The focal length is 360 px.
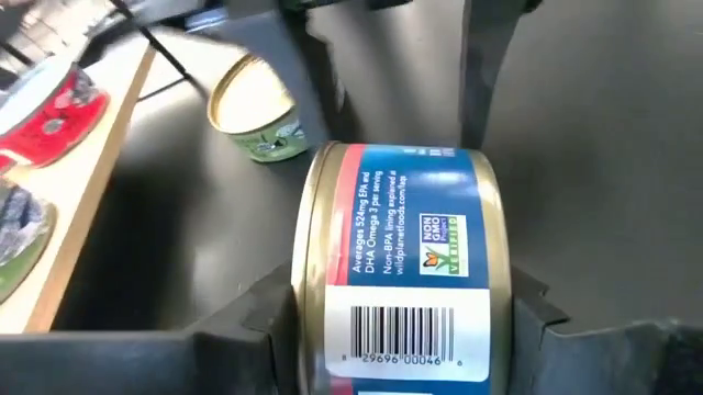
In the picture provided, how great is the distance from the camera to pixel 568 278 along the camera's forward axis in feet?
0.428

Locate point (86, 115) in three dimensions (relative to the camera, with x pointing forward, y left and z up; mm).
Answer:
(251, 191, 61)

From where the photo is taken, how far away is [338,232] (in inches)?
3.33

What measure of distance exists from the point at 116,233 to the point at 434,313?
0.261 meters

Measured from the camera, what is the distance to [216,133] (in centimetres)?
27.0

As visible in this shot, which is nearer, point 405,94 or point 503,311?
point 503,311

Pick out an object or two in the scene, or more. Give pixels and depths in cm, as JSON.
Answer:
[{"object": "blue-labelled tin", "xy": [401, 275], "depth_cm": 7.8}]

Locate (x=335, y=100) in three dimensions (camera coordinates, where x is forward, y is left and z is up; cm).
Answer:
(16.0, 0.8, 4.5)

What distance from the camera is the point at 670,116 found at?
145 millimetres

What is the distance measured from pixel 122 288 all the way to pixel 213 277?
7.4 cm

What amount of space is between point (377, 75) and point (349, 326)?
0.190m

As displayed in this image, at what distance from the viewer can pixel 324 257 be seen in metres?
0.083

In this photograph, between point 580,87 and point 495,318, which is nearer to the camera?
point 495,318

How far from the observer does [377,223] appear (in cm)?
8.5

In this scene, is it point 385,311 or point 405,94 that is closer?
point 385,311

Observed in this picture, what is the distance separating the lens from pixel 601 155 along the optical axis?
0.149 metres

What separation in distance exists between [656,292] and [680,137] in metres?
0.066

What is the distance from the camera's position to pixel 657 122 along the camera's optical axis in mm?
146
